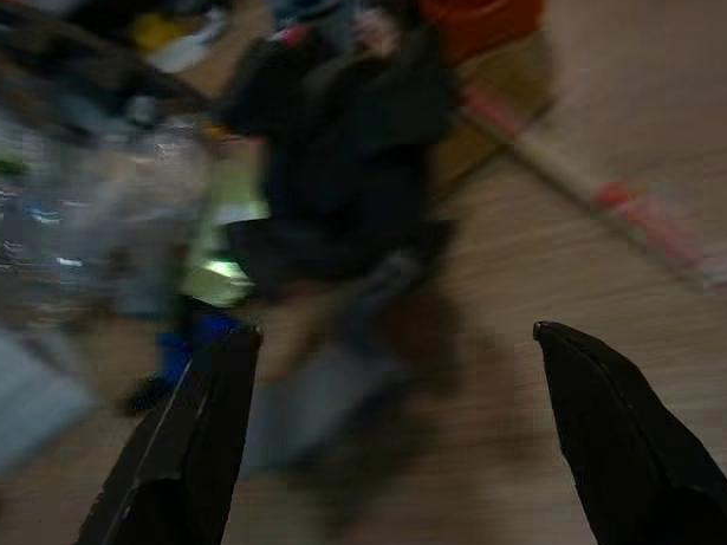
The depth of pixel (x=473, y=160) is 20.9 centimeters.
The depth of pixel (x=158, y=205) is 19.0 centimeters.
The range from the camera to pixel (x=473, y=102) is 21.5 centimeters.
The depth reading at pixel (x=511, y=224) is 20.1 centimeters.
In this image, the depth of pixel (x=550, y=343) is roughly 9.8 centimeters.
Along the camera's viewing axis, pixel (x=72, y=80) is 25.8 centimeters out.
